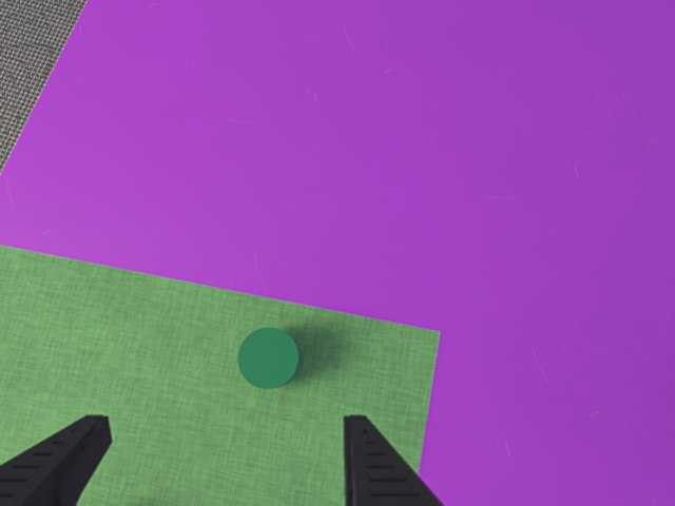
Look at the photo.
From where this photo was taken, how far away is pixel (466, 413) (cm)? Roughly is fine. roughly 31cm
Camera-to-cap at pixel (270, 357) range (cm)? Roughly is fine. roughly 29cm
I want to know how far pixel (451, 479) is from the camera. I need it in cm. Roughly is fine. roughly 30cm
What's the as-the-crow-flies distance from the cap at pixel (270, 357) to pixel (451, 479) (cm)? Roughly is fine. roughly 13cm
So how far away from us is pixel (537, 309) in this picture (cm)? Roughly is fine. roughly 32cm
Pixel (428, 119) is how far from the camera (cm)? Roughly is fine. roughly 35cm
